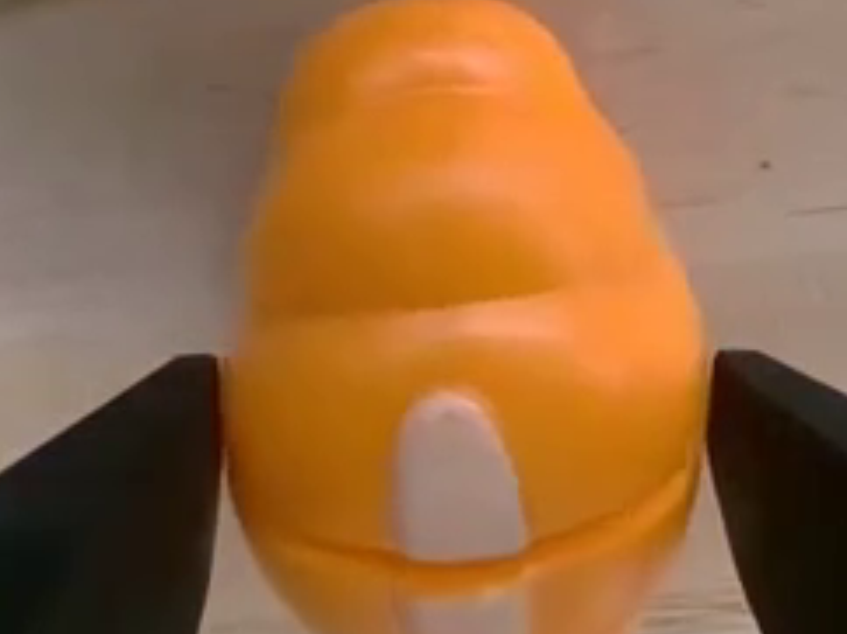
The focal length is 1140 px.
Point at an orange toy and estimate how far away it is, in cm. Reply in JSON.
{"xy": [470, 355], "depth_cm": 8.7}
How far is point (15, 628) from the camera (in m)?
0.060
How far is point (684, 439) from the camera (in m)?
0.096
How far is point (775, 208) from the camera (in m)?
0.109
